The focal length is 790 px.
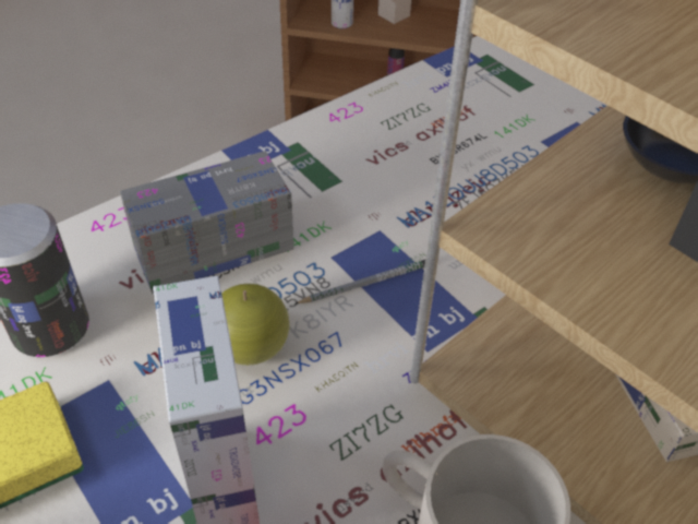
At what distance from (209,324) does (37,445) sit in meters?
0.210

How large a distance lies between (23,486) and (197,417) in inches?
9.00

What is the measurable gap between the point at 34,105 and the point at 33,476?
1.990 m

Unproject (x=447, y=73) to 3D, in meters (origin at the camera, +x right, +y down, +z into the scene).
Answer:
(0.119, -0.227, 0.958)

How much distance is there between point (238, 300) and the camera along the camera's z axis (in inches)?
24.88

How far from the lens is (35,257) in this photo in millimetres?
585

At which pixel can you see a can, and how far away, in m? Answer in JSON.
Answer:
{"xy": [38, 284], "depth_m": 0.603}

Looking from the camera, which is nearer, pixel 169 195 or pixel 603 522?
pixel 603 522

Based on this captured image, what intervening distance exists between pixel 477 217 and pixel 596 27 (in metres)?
0.169

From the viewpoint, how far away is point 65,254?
0.626m

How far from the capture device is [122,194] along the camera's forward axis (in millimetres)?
696

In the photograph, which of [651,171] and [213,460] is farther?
[651,171]

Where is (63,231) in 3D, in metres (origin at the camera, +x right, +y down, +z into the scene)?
(-0.275, -0.029, 0.766)

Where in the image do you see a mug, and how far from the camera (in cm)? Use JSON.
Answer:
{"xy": [483, 484], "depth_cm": 57.9}

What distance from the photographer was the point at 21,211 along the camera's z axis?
0.610 m

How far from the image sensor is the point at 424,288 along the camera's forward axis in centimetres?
56.9

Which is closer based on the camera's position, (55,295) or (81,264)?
(55,295)

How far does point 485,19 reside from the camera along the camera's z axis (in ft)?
1.329

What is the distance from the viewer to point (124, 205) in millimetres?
691

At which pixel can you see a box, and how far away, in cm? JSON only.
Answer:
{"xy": [205, 402], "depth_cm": 42.6}
